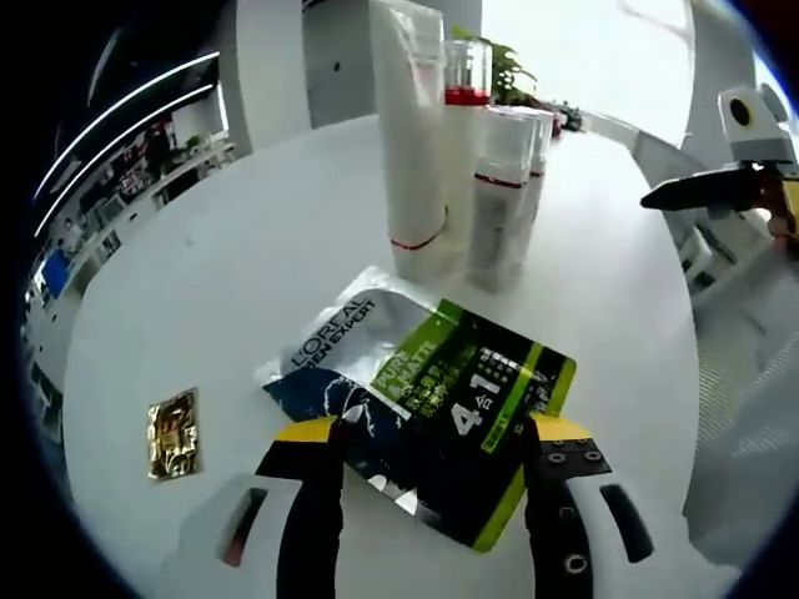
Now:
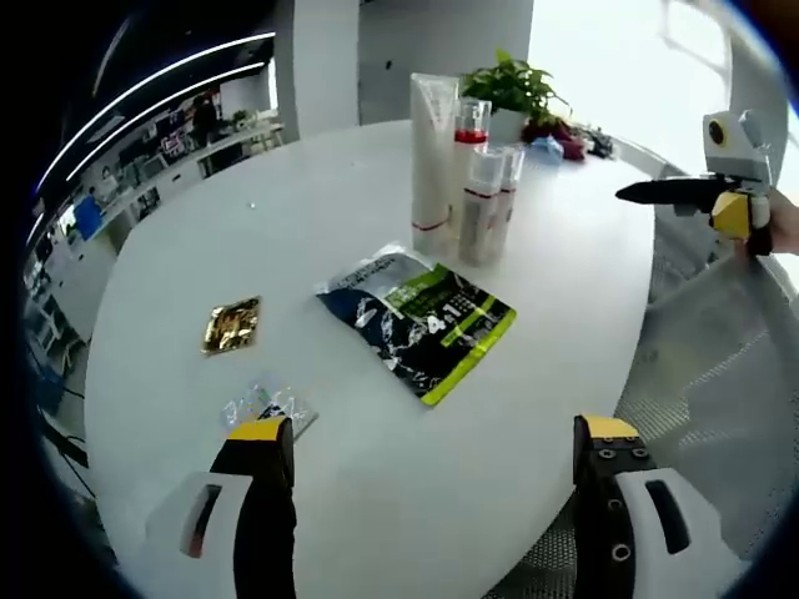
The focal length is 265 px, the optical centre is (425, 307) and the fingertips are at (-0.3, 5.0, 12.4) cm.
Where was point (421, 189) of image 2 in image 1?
[400, 182]
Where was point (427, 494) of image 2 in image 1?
out of view
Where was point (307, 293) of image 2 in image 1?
[252, 385]
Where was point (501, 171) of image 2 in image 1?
[531, 143]
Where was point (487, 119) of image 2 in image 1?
[487, 69]
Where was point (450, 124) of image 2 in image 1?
[436, 77]
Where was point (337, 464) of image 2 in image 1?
out of view
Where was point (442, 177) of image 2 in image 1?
[432, 160]
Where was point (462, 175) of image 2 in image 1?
[464, 155]
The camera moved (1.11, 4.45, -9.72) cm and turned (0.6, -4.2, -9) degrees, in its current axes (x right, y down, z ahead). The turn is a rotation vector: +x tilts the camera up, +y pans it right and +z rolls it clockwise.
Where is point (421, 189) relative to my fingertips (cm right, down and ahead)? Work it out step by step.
In image 1: (400, 182)
Lens distortion: small
Without the rotation = (400, 182) rotated by (-0.6, 4.2, 9) degrees = (439, 185)
Shift in x = 439 - 421 = 18 px
Pixels from centre = 439 - 425 = 14 px
Depth = (focal length · move right - pixels from centre · move ahead) / shift = (265 · 1.11 - 14 · (-9.72)) / 18 = (294.15 - (-136.08)) / 18 = 430.23 / 18 = 23.9 cm
Right of the camera ≈ -0.4 cm
Down from the camera ≈ -11.5 cm
Offset = (right, down, depth) - fingertips = (-0.4, -11.5, 23.9) - (-0.3, 5.0, 12.4) = (-0.1, -16.5, 11.5) cm
Would the fingertips close on that exact spot? no
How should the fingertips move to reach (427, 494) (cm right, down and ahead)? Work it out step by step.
In image 1: out of view, so can't triangulate
Depth by eye ≈ 13.2 cm
Right of the camera ≈ 0.1 cm
Down from the camera ≈ 11.4 cm
Offset = (right, down, depth) - fingertips = (0.1, 11.4, 13.2) - (-0.3, 5.0, 12.4) = (0.4, 6.4, 0.8) cm
Would the fingertips close on that exact spot? no
